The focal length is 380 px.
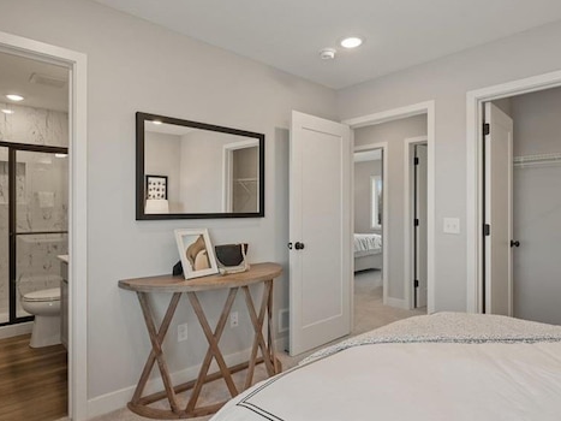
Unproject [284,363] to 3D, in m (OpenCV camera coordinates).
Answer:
(0.03, 1.19, 2.96)

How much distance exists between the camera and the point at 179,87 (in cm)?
261

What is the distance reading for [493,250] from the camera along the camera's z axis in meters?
2.92

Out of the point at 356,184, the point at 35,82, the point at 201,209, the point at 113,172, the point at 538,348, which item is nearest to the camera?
the point at 538,348

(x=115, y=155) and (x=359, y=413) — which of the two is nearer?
(x=359, y=413)

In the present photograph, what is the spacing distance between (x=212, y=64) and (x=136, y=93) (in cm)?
66

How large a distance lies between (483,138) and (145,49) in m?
2.46

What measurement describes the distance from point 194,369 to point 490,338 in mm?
1983

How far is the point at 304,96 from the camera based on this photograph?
11.4 ft

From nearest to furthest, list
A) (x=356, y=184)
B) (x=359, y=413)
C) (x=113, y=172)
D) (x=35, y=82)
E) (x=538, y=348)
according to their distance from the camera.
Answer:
1. (x=359, y=413)
2. (x=538, y=348)
3. (x=113, y=172)
4. (x=35, y=82)
5. (x=356, y=184)

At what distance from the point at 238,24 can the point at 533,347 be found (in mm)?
2339

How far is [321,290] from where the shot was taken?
3338mm

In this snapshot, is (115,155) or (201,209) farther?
(201,209)

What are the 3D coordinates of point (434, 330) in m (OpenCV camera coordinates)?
(0.61, 0.48, 1.52)

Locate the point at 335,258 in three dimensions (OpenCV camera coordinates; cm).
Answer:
(50, 43, 349)

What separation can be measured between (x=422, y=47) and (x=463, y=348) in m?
2.27

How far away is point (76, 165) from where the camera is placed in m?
2.12

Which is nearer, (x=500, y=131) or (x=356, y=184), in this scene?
(x=500, y=131)

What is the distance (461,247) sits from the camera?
288 cm

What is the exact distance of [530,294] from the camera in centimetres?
354

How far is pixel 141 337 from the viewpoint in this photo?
2.42 metres

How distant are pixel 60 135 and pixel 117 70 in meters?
2.43

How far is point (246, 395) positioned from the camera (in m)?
1.06
